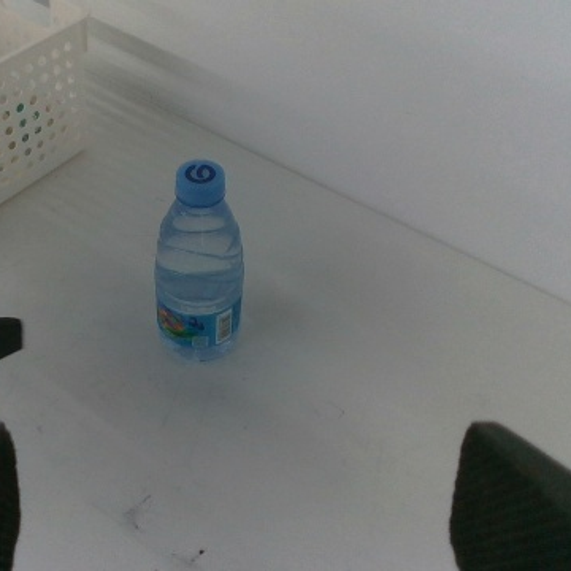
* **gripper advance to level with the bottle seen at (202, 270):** 13.9 inches
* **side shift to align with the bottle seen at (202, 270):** left by 0.2 inches
